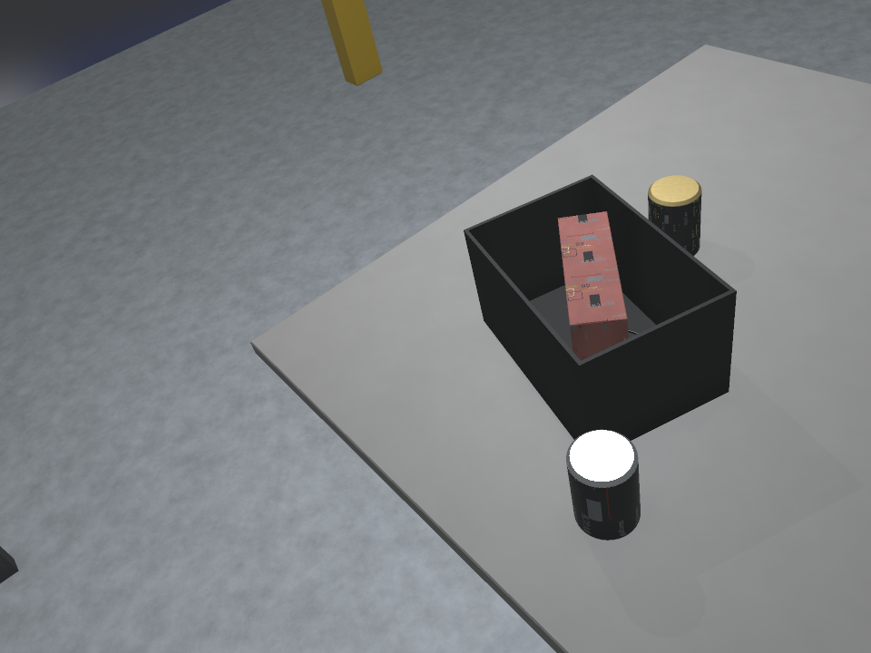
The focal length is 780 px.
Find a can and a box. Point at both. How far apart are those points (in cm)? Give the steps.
Can: pixel (677, 209), depth ≈ 109.4 cm
Box: pixel (592, 284), depth ≈ 92.2 cm
Gap in the image plane ≈ 19.3 cm
Depth gap = 109.4 − 92.2 = 17.2 cm
Straight-line distance = √(gap in the image plane² + depth gap²) = √(19.3² + 17.2²) = 25.9 cm
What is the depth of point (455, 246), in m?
1.303
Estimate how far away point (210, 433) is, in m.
2.267
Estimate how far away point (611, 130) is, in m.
1.464
